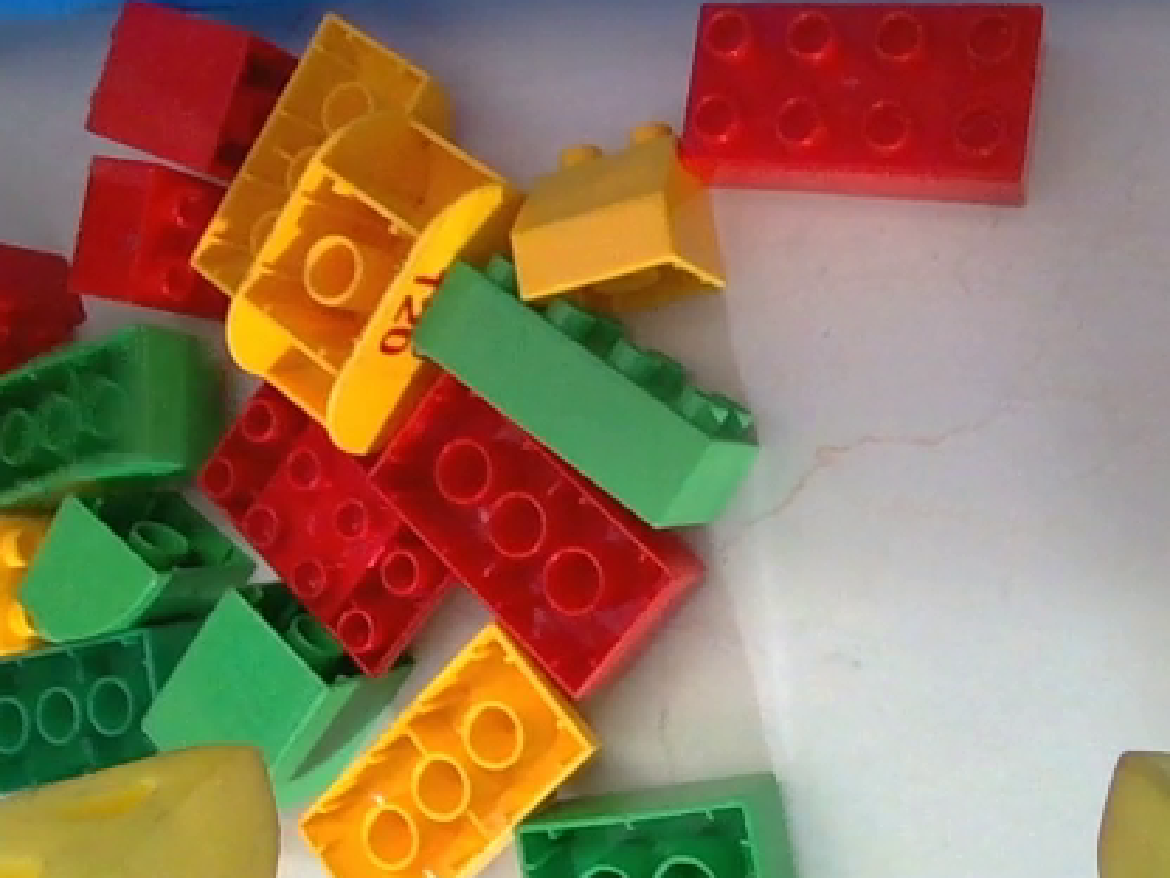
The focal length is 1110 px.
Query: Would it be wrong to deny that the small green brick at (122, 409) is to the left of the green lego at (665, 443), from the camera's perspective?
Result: yes
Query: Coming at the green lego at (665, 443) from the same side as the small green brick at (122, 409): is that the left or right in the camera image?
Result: left
